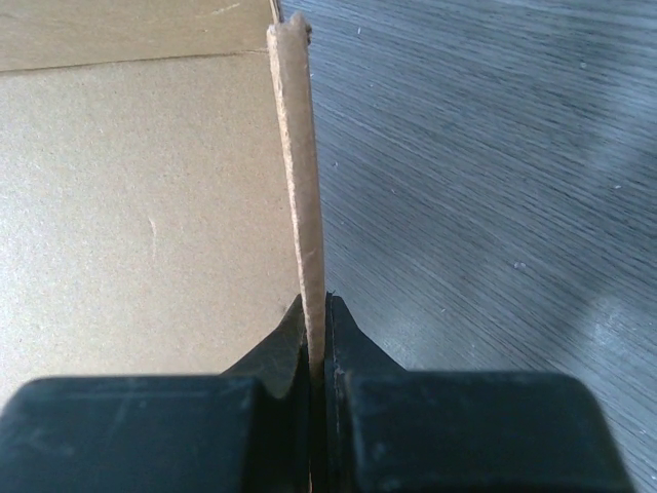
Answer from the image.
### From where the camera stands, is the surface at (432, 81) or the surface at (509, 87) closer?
surface at (509, 87)

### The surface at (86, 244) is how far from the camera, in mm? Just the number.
146

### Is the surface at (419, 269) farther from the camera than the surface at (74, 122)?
Yep.

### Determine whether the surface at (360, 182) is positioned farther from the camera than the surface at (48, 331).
Yep.

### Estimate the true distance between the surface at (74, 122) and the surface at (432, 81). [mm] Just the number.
141

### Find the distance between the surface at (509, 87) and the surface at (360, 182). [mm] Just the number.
90

